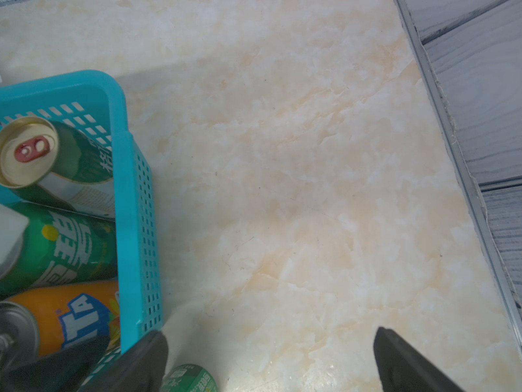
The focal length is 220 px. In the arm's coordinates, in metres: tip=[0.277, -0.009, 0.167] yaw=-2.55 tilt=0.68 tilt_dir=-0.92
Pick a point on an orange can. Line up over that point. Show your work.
Orange can: at (64, 305)
Where the gripper would land: (278, 287)
Error right in the image: about -0.158 m
Error up in the image: about -0.004 m
Image right, in the arm's axes = (cos(yaw), sin(yaw)) = (cos(-2.55), sin(-2.55)) = (-0.830, -0.558)
Image up, in the arm's axes = (-sin(yaw), cos(yaw)) = (0.558, -0.830)
Move = error right * image right + error up * image up = -0.158 * (-0.830, -0.558) + (-0.004) * (0.558, -0.830) = (0.129, 0.091) m
Goal = tip + move = (0.277, -0.009) + (0.129, 0.091) = (0.406, 0.082) m
Distance to move = sqrt(0.129^2 + 0.091^2) = 0.158 m
Lined up before moving (within 0.02 m)? 0.158 >= 0.02, so no
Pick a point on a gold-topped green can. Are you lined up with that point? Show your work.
Gold-topped green can: at (77, 159)
Where the gripper would land: (278, 287)
Error right in the image: about -0.157 m
Error up in the image: about 0.100 m
Image right, in the arm's axes = (cos(yaw), sin(yaw)) = (cos(-2.55), sin(-2.55)) = (-0.830, -0.558)
Image up, in the arm's axes = (-sin(yaw), cos(yaw)) = (0.558, -0.830)
Move = error right * image right + error up * image up = -0.157 * (-0.830, -0.558) + 0.100 * (0.558, -0.830) = (0.186, 0.005) m
Goal = tip + move = (0.277, -0.009) + (0.186, 0.005) = (0.463, -0.004) m
Distance to move = sqrt(0.186^2 + 0.005^2) = 0.186 m
Lined up (within 0.02 m)? 0.186 >= 0.02, so no
